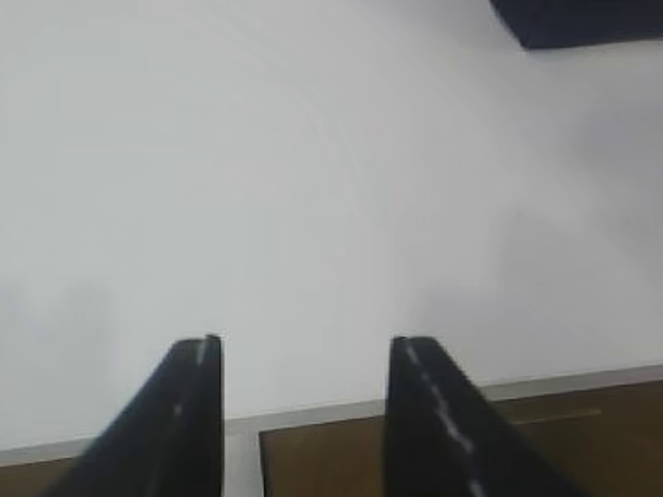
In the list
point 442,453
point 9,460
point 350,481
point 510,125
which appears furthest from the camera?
point 350,481

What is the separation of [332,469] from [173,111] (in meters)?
0.74

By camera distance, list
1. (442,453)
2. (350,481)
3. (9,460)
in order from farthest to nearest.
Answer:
(350,481), (9,460), (442,453)

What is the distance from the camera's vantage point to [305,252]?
37.5cm

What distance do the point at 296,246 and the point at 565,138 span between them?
0.14 m

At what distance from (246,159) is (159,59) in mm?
80

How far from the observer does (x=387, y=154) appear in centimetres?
40.2

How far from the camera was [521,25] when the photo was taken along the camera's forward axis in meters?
0.42

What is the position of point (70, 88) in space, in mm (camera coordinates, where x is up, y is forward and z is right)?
(80, 426, -130)

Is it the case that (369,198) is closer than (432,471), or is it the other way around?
(432,471)

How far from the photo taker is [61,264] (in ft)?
1.22

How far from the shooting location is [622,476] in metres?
1.10

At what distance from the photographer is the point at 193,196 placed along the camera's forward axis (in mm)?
391

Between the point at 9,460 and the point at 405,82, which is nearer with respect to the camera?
the point at 9,460

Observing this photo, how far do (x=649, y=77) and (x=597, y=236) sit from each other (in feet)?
0.32

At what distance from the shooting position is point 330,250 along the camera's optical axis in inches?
14.79

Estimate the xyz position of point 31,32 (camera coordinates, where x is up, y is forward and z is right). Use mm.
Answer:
(113, 447, -158)

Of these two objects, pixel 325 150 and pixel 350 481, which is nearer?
pixel 325 150

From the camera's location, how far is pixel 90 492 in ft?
0.26

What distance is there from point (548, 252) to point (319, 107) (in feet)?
0.41

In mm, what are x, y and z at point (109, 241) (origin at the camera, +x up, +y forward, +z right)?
(3, 379, -97)

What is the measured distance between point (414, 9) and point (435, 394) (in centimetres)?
37.9

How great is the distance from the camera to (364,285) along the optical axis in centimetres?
36.6
